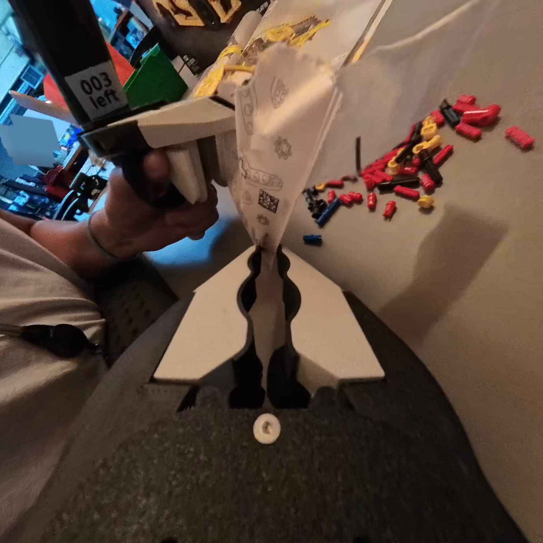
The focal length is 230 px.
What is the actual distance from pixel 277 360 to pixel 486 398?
0.340 feet

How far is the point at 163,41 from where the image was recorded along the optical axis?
101.9 centimetres

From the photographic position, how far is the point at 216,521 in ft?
0.12

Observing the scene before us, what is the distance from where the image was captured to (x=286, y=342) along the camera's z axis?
0.07 meters

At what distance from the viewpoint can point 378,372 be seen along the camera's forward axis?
0.212 ft

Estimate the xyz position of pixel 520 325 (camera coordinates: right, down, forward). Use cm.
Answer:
(10.4, 2.3, 9.5)

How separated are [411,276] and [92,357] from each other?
315mm

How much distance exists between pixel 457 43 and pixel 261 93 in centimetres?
6.4

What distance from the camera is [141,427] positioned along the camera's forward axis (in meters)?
0.05

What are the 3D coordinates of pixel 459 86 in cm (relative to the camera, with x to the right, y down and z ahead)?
(12.8, -12.6, 15.5)

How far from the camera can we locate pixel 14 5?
0.14 metres

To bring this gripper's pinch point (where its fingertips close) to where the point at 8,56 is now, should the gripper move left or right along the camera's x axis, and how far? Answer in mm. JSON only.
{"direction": "left", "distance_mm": 4695}

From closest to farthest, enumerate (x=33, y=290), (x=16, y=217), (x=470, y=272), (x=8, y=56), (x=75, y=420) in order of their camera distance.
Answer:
1. (x=470, y=272)
2. (x=75, y=420)
3. (x=33, y=290)
4. (x=16, y=217)
5. (x=8, y=56)

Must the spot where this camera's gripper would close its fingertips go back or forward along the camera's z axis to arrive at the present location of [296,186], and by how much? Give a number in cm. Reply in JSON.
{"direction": "back", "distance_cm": 6.5}

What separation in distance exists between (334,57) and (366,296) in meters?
0.29

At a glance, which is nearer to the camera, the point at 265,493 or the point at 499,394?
the point at 265,493

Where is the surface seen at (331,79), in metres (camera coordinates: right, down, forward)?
(0.017, -0.054, 0.064)

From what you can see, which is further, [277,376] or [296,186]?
[277,376]

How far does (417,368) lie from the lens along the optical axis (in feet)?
0.22

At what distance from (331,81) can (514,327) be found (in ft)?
0.39

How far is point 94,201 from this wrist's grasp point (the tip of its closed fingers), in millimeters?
947

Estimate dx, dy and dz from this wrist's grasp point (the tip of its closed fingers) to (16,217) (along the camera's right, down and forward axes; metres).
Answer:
(-0.369, -0.063, 0.178)

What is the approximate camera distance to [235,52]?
0.40 m

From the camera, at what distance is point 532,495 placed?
78 millimetres

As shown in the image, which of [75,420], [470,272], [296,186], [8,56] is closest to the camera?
[296,186]

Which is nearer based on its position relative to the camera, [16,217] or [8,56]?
[16,217]

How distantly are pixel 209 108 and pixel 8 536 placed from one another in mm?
294
